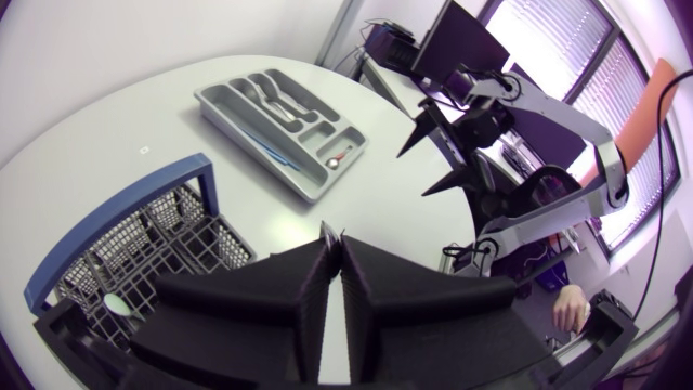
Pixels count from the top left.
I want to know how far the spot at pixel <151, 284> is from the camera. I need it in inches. 6.5 inches
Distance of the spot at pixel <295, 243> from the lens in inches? 15.6 inches
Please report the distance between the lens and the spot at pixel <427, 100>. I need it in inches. 13.3 inches
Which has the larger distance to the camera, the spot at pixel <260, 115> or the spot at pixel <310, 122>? The spot at pixel <310, 122>
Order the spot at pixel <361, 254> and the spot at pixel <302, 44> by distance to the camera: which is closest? The spot at pixel <361, 254>
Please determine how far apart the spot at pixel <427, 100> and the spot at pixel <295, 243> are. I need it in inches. 12.2 inches
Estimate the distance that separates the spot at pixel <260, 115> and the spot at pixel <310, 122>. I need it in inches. 5.6 inches
